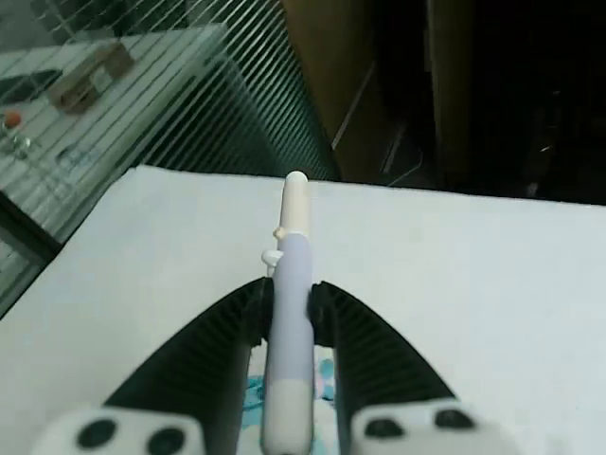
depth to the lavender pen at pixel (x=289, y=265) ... 14.7 cm.
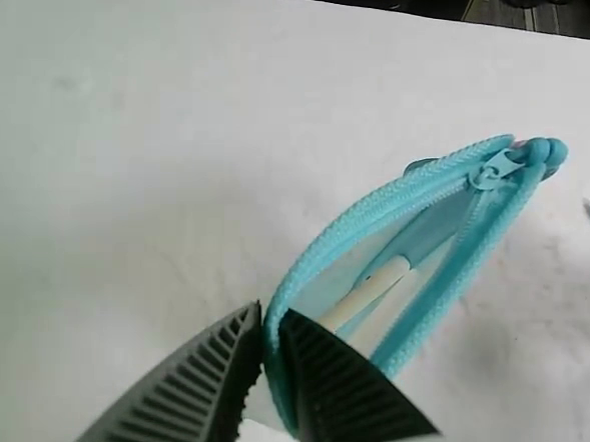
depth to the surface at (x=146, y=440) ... 8.7 cm.
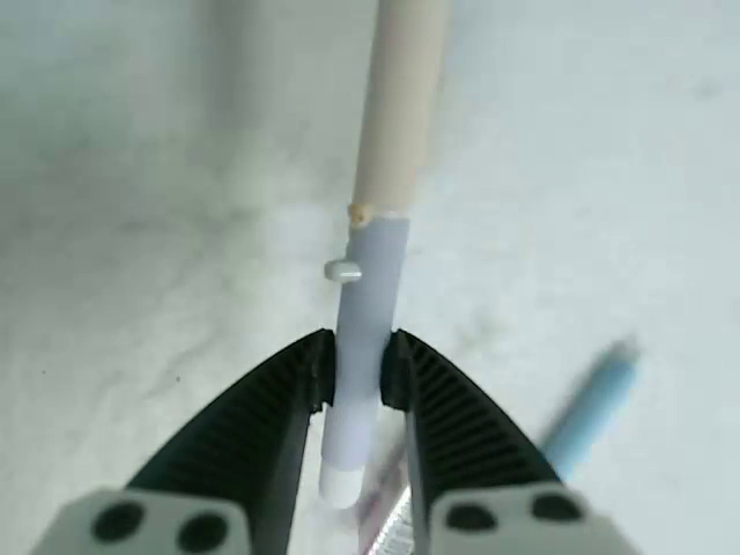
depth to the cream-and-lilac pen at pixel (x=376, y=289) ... 13.1 cm.
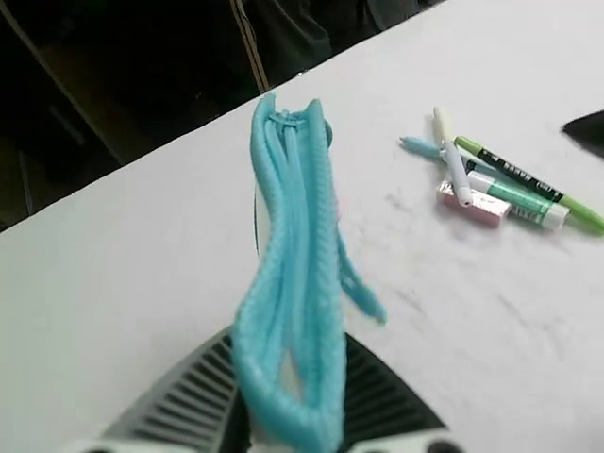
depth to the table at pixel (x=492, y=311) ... 29.9 cm.
